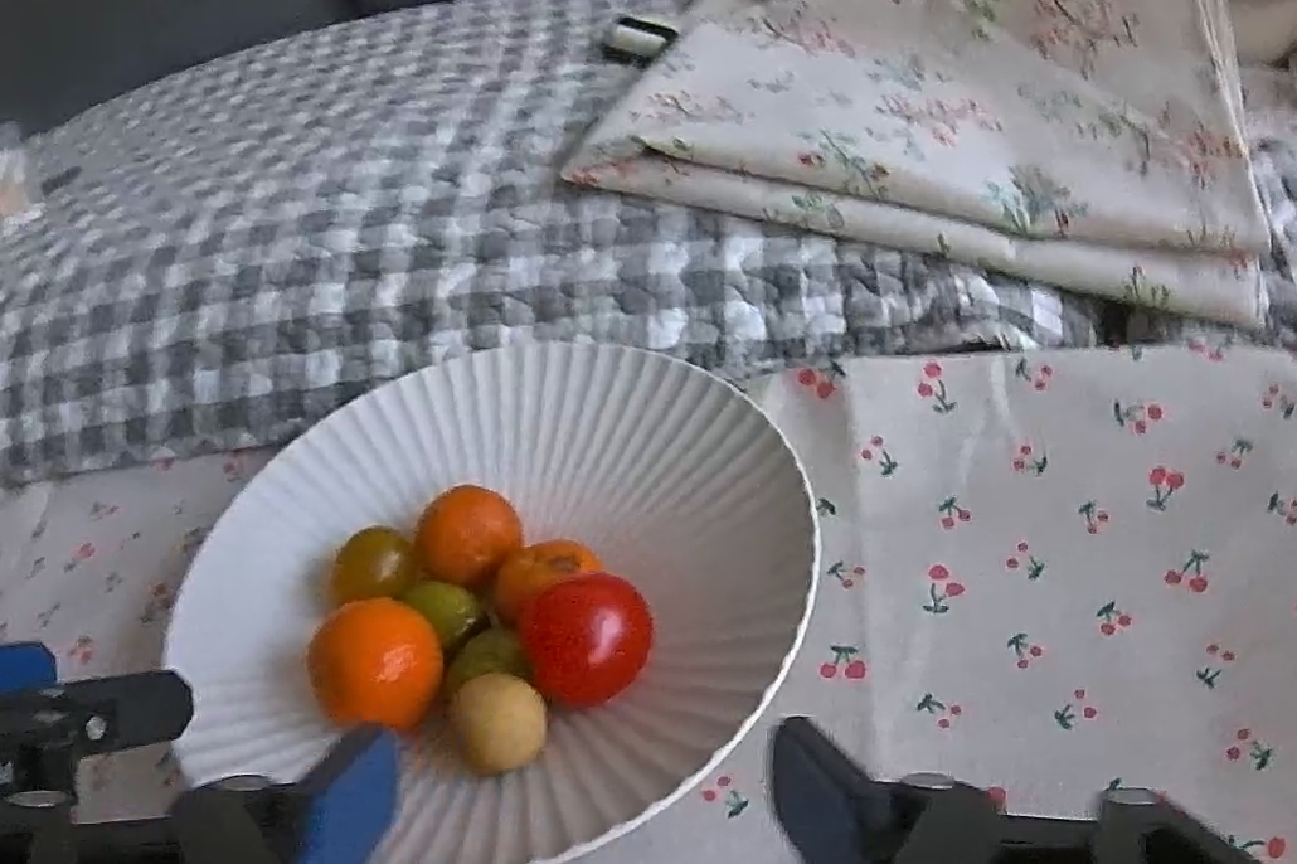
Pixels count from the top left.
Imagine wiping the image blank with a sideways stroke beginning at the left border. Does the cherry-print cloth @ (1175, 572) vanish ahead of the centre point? no
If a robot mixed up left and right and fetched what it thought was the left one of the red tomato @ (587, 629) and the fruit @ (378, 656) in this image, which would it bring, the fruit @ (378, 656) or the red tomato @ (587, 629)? the red tomato
